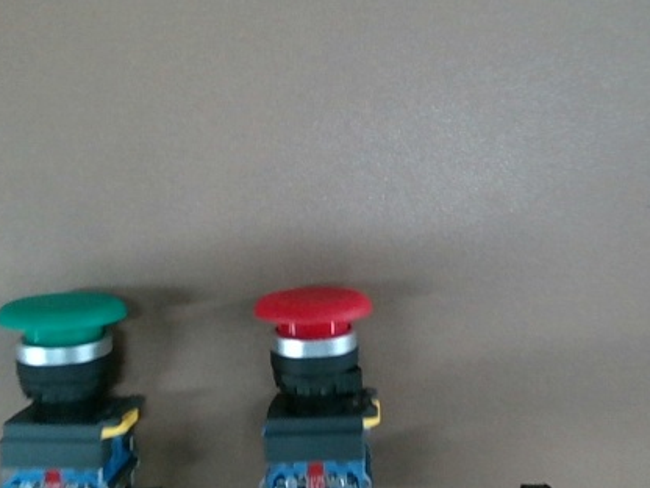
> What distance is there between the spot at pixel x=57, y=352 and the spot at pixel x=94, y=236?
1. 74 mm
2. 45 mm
2
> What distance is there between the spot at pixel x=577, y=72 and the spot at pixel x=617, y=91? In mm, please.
16 mm
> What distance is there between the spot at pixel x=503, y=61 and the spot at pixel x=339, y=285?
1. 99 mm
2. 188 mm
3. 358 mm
1
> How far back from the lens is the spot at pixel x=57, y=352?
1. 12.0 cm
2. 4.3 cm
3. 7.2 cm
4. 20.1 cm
4
